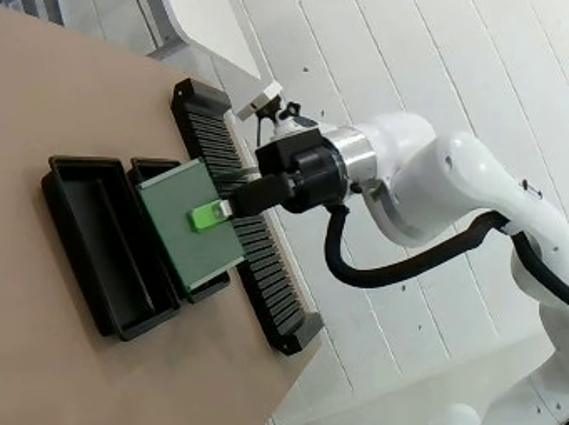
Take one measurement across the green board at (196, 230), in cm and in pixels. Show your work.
True size: about 11.7 cm
Edge pixels: (167, 172), (218, 274)
Size in the image = sqrt((218 - 167)^2 + (274 - 172)^2) = 114 px
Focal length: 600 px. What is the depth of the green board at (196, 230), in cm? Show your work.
Distance = focal length * true size / size in the image = 600 * 11.7 / 114 = 61.6 cm
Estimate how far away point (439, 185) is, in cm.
67.2
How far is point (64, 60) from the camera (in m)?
0.621
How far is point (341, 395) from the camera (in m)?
2.280
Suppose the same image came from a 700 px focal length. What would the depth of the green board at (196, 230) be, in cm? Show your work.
Distance = focal length * true size / size in the image = 700 * 11.7 / 114 = 71.8 cm
